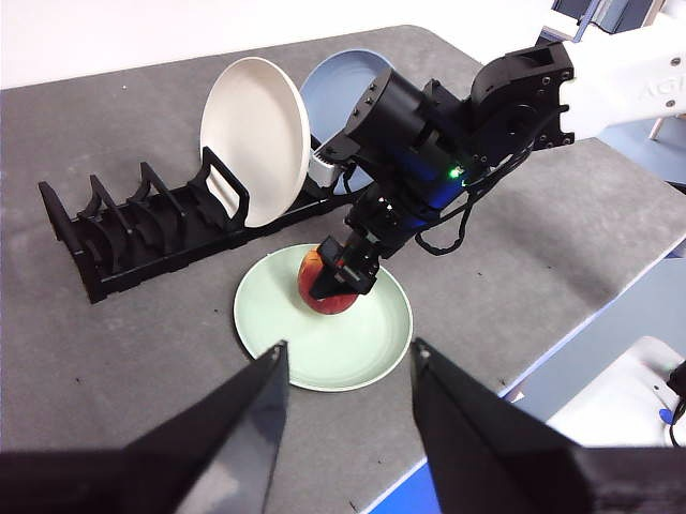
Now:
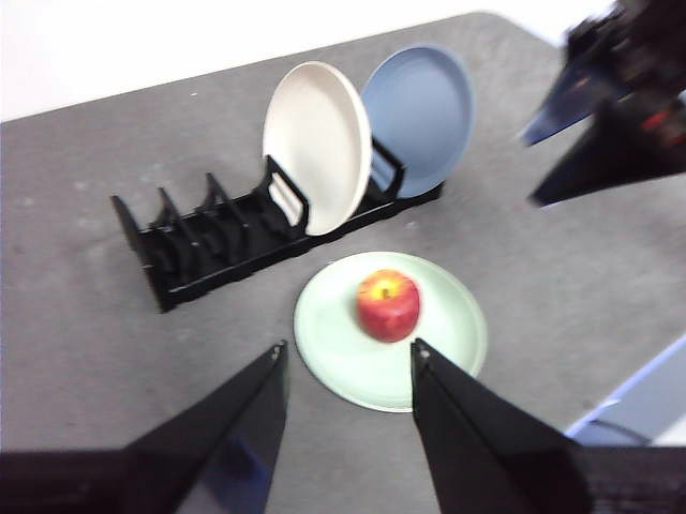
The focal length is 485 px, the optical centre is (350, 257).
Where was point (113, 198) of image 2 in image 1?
[40, 185]
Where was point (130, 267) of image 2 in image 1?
[56, 256]
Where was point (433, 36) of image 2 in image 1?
[365, 45]
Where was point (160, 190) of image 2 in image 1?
[92, 177]
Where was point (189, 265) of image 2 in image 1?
[120, 255]
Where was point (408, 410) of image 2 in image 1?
[343, 391]
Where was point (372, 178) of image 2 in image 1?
[309, 174]
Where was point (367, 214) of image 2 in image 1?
[304, 209]
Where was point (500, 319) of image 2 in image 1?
[426, 308]
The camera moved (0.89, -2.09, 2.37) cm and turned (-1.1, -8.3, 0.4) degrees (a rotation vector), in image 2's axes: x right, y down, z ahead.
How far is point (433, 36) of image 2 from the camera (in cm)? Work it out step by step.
Match in image 1: (365, 45)
Lens distortion: small
Corrected for the turn = (365, 45) rotated by (1.1, 8.3, -0.4) degrees = (435, 30)
Shift in y = 30 - 36 = -6 px, too small to triangulate
Estimated depth: about 102.5 cm
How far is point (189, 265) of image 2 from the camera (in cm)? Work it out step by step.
Match in image 1: (120, 255)
Lens distortion: small
Corrected for the turn = (120, 255) rotated by (1.1, 8.3, -0.4) degrees = (201, 247)
Shift in y = 247 - 265 = -18 px
Pixels from centre = 247 - 257 = -10 px
Depth = (focal length * move down - pixels from centre * move ahead) / shift = (485 * (-2.09) - (-10) * 2.37) / (-18) = (-1013.65 - (-23.7)) / (-18) = -989.95 / (-18) = 55.0 cm
